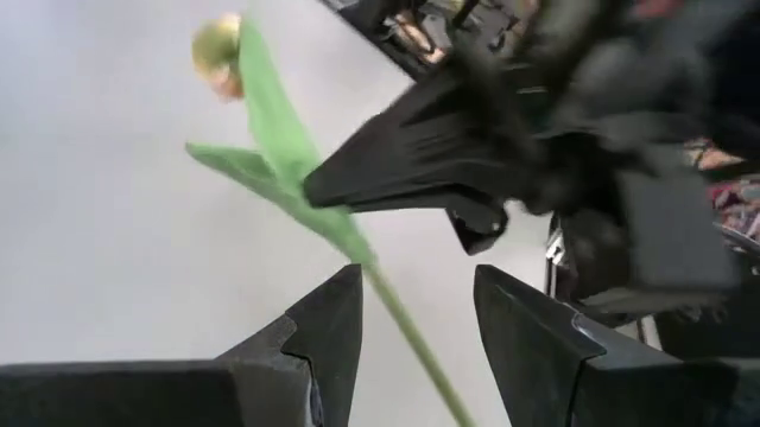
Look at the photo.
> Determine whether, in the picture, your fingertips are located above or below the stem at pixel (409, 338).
Above.
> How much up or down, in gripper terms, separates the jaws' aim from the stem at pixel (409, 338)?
Down: 130 mm.
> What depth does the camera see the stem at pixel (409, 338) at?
About 291 mm.
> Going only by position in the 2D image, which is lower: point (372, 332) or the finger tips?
Point (372, 332).
